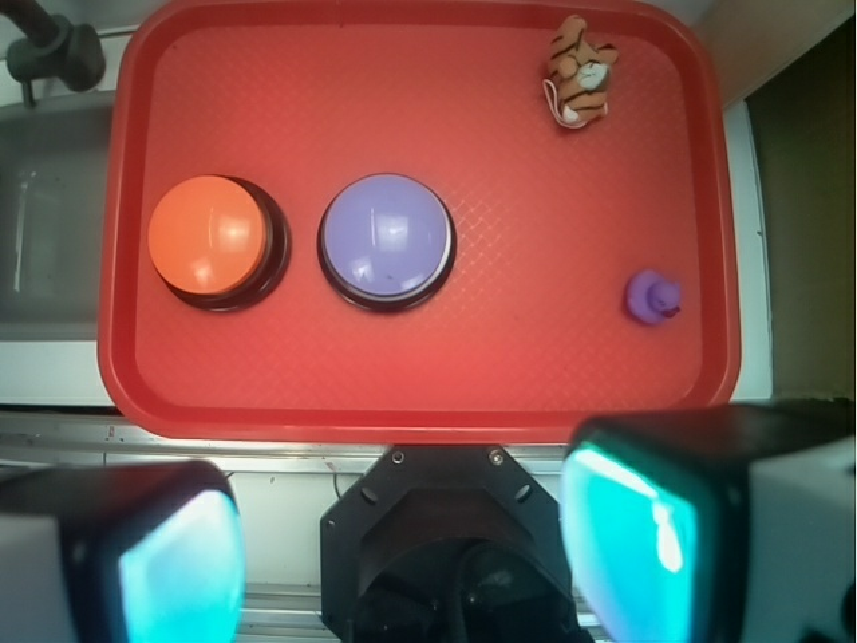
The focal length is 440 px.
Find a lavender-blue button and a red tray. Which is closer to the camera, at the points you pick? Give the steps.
Lavender-blue button: at (384, 237), depth ≈ 25.9 cm
Red tray: at (401, 389), depth ≈ 28.5 cm
Compare the depths: 25.9 < 28.5
Answer: lavender-blue button
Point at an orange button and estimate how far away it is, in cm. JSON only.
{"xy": [208, 237], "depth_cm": 25.1}
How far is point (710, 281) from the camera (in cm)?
28.8
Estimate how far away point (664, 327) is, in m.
0.291
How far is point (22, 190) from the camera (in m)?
0.301
